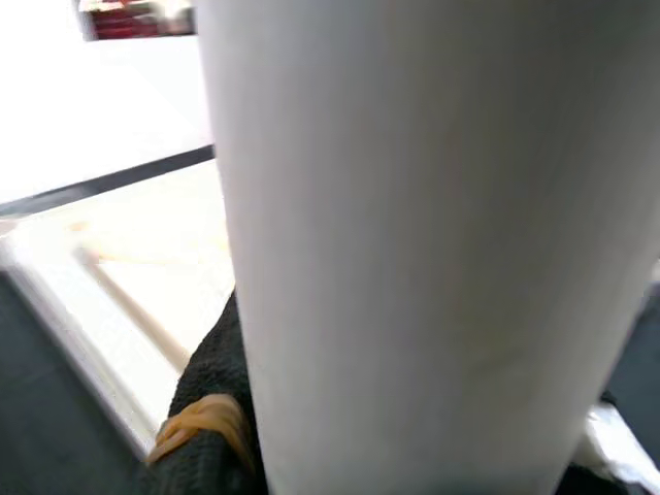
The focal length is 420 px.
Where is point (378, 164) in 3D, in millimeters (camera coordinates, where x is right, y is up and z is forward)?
(5, 9, 45)

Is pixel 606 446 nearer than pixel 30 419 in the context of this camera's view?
Yes

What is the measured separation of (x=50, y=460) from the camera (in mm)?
219

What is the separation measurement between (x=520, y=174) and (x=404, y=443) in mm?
41

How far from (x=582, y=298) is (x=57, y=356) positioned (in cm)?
32.8

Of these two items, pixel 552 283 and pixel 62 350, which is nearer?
pixel 552 283

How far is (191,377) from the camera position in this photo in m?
0.069

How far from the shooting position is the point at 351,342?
54 millimetres

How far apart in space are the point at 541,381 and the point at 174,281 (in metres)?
0.335

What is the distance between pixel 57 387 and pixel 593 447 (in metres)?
0.296

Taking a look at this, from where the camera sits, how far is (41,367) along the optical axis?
0.276 m

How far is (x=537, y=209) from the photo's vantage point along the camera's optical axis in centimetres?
4.5

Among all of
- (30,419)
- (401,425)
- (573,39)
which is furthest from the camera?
(30,419)

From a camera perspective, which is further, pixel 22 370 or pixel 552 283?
pixel 22 370

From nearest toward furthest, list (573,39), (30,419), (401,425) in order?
(573,39)
(401,425)
(30,419)

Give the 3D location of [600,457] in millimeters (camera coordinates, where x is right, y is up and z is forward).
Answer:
(43, -34, 66)

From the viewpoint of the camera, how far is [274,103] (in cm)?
4.8

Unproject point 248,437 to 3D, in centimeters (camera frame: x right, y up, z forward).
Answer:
(-1.3, -3.1, 6.6)

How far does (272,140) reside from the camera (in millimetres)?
50

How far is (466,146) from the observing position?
0.139 feet

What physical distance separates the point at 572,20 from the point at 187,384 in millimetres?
70

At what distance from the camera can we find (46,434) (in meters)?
0.233
